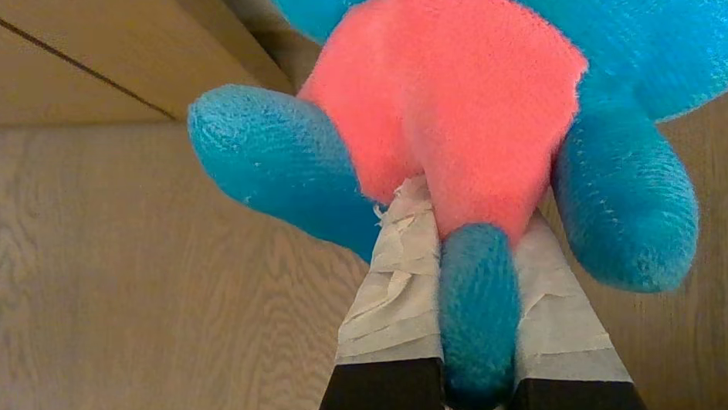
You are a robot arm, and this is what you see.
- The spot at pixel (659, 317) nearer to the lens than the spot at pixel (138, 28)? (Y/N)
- N
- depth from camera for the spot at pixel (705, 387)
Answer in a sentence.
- The camera sees the spot at pixel (705, 387) at a depth of 532mm.
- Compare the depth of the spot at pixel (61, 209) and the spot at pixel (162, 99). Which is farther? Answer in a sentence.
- Of the spot at pixel (61, 209) and the spot at pixel (162, 99), the more remote from the camera is the spot at pixel (61, 209).
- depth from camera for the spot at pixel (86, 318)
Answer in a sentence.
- The spot at pixel (86, 318) lies at roughly 681mm from the camera.
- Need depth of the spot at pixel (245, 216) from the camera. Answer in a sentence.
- The z-distance from the camera to the spot at pixel (245, 216) is 657mm.
